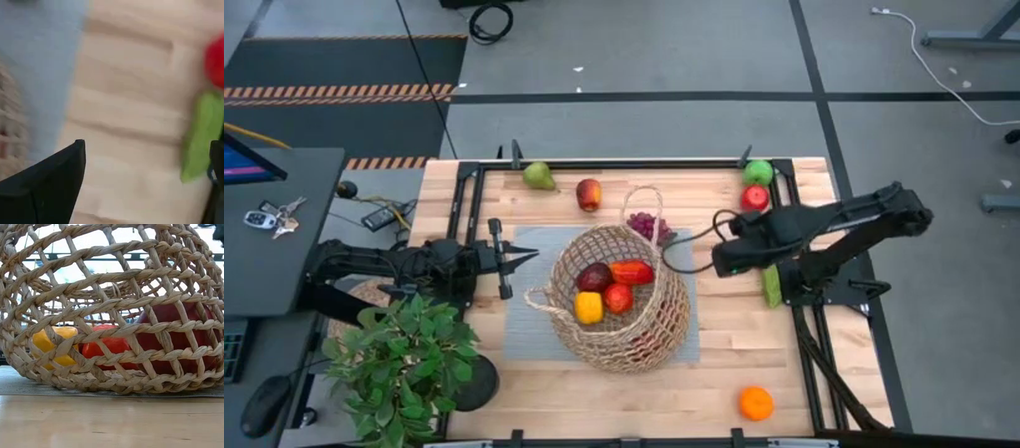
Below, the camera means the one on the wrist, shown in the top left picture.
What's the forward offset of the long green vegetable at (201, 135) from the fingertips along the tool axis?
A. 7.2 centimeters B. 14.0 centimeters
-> B
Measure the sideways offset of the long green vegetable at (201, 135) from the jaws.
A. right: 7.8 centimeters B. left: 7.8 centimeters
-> A
